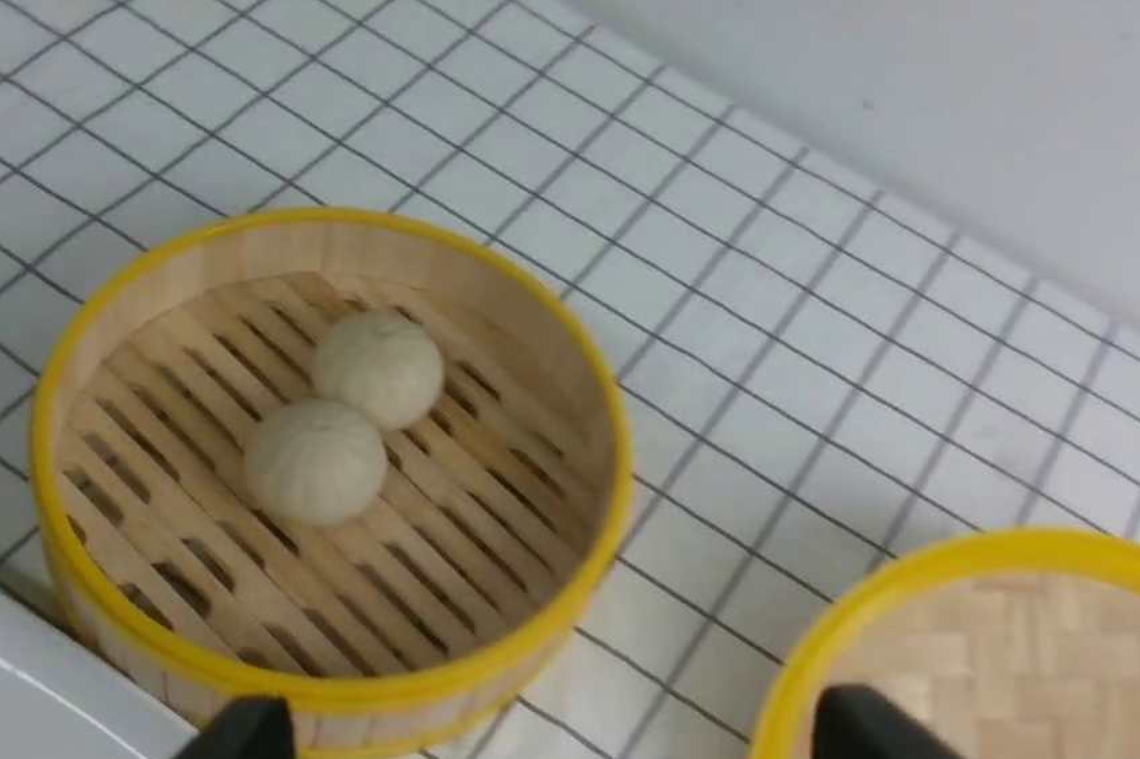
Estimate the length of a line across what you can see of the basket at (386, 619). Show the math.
Physical size: about 21.4 cm
Edges: (41, 384), (604, 570)
Size in the image = sqrt((604 - 41)^2 + (570 - 384)^2) = 593 px
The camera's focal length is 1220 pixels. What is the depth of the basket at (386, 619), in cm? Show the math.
Distance = focal length * physical size / size in the image = 1220 * 21.4 / 593 = 44.0 cm
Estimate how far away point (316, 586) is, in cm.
46.0
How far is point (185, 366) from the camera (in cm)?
50.0
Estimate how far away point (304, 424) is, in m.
0.45
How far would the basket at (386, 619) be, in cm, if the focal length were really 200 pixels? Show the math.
Distance = focal length * physical size / size in the image = 200 * 21.4 / 593 = 7.2 cm
